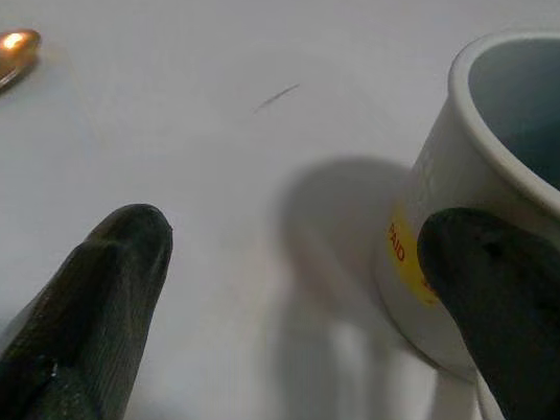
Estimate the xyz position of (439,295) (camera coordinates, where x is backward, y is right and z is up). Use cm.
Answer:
(-9.9, 3.7, -2.0)

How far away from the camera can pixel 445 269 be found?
0.311 feet

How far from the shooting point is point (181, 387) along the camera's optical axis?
124 mm

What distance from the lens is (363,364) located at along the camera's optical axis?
137 millimetres

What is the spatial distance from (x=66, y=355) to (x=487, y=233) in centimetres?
7.6

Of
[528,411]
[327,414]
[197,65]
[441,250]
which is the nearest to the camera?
[528,411]

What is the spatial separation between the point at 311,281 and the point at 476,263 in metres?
0.076

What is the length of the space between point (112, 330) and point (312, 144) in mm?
147

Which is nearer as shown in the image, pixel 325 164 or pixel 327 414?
pixel 327 414

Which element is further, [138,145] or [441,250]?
[138,145]

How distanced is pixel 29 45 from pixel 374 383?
217 mm

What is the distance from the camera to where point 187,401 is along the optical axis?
0.122 meters

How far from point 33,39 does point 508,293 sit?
0.765 feet

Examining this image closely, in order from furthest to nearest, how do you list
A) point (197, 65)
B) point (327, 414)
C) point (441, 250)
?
1. point (197, 65)
2. point (327, 414)
3. point (441, 250)

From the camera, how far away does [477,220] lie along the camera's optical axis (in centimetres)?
9.0

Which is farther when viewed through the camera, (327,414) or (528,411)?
(327,414)

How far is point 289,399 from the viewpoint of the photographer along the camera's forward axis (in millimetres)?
127

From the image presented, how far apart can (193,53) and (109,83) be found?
52 millimetres

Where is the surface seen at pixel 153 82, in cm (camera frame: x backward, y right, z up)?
(-21.2, -6.5, 6.5)

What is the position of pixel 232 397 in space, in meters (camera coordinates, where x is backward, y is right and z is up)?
(-0.125, -0.014, -0.055)

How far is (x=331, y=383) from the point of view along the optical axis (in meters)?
0.132

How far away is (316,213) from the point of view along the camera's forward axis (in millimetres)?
172

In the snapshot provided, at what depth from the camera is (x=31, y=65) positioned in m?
0.208
